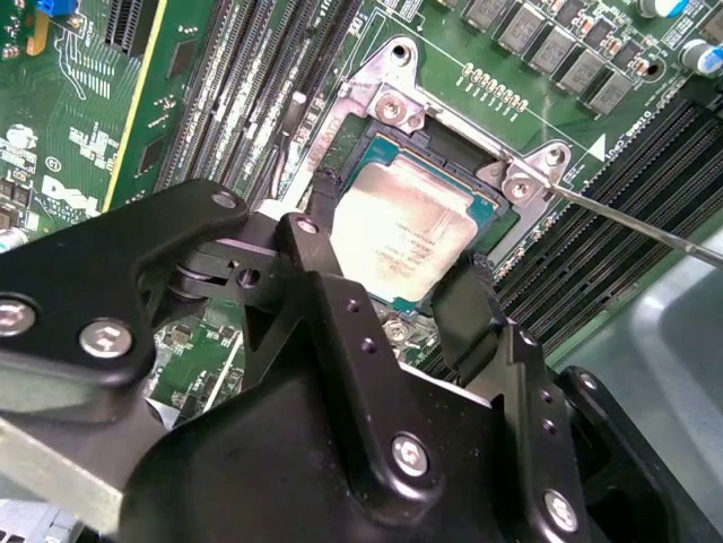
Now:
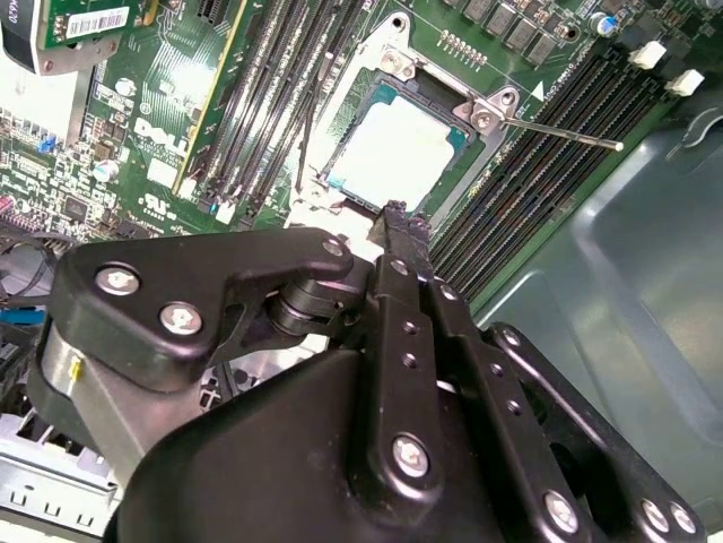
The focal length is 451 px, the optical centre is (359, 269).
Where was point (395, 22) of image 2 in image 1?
[397, 51]
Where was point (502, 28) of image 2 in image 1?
[554, 63]
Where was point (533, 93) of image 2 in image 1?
[591, 150]
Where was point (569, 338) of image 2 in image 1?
hidden
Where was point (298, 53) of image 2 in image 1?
[258, 94]
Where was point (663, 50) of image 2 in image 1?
out of view
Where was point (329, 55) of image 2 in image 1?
[299, 98]
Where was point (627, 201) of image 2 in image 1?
[717, 298]
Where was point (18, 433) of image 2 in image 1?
out of view
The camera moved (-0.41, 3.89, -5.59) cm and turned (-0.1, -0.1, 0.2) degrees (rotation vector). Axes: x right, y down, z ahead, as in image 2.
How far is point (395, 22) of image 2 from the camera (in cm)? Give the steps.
Match in image 1: (397, 51)
Lens distortion: small
Corrected for the turn = (397, 51) rotated by (0.1, 0.1, -0.2) degrees = (397, 50)
Disparity in y = 50 - 22 = 28 px
Pixels from centre = 50 - 269 = -219 px
Depth = (focal length * move down - pixels from centre * move ahead) / disparity = (451 * 3.89 - (-219) * (-5.59)) / 28 = (1754.39 - 1224.21) / 28 = 530.18 / 28 = 18.9 cm
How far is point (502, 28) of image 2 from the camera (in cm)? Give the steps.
Match in image 1: (554, 63)
Lens distortion: small
Corrected for the turn = (554, 63) rotated by (0.1, 0.1, -0.2) degrees = (554, 61)
Disparity in x = 554 - 502 = 52 px
Pixels from centre = 554 - 359 = 195 px
Depth = (focal length * move right - pixels from centre * move ahead) / disparity = (451 * (-0.41) - 195 * (-5.59)) / 52 = (-184.91 - (-1090.05)) / 52 = 905.14 / 52 = 17.4 cm
